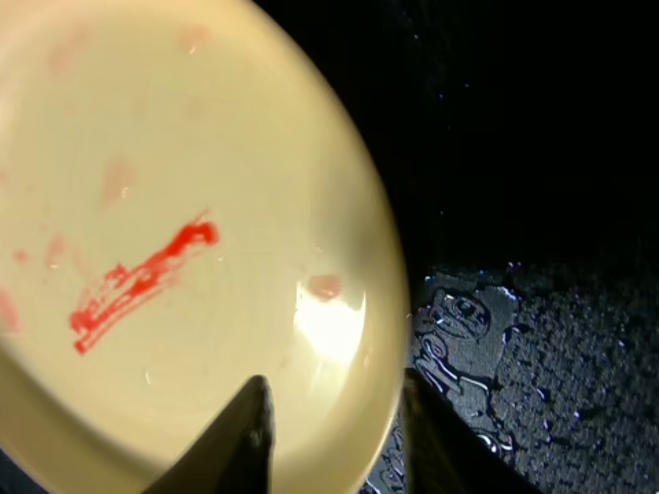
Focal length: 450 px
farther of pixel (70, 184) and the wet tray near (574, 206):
pixel (70, 184)
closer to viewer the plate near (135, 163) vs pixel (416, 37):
pixel (416, 37)
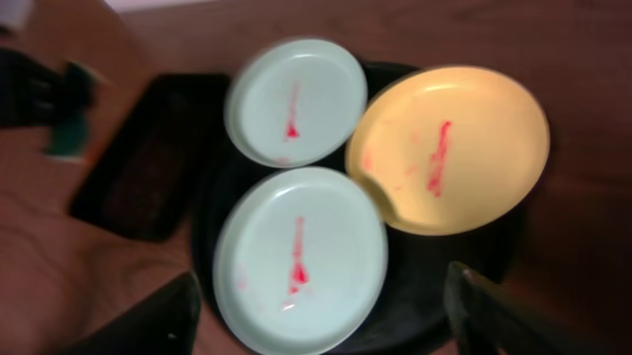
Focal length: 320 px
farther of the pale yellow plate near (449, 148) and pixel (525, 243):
the pale yellow plate near (449, 148)
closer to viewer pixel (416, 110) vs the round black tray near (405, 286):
the round black tray near (405, 286)
